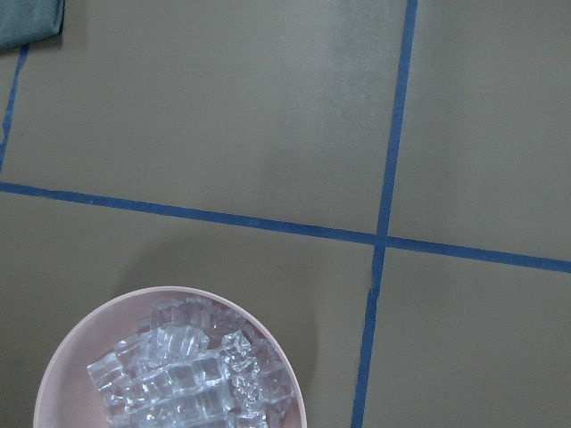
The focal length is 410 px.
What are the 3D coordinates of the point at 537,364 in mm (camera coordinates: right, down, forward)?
(219, 133, 359)

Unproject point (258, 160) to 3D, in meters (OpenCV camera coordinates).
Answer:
(-0.028, -0.051, 0.406)

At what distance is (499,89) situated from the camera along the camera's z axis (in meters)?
0.39

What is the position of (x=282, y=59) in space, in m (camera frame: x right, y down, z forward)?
(-0.004, -0.154, 0.415)

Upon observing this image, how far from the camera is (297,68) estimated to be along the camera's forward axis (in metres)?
0.41

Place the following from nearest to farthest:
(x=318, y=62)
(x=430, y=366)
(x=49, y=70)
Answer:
(x=430, y=366) < (x=318, y=62) < (x=49, y=70)

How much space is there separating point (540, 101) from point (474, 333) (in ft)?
0.73

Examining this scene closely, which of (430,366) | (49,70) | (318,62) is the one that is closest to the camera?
(430,366)

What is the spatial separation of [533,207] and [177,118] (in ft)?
1.15

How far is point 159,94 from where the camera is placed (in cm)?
42.6

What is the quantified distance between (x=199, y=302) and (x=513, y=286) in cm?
27.5

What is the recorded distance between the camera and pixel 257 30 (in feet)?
1.38

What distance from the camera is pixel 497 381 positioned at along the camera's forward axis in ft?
1.19

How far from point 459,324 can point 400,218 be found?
108mm

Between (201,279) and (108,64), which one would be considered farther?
(108,64)

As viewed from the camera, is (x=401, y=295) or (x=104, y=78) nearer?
(x=401, y=295)

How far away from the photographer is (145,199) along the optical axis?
0.41 metres

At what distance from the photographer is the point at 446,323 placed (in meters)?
0.37

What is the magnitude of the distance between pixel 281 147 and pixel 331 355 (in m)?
0.20

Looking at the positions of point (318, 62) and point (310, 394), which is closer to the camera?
point (310, 394)

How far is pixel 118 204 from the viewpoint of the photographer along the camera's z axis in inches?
16.45

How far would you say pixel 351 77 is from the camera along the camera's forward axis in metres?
0.41

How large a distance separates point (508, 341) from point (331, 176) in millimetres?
216
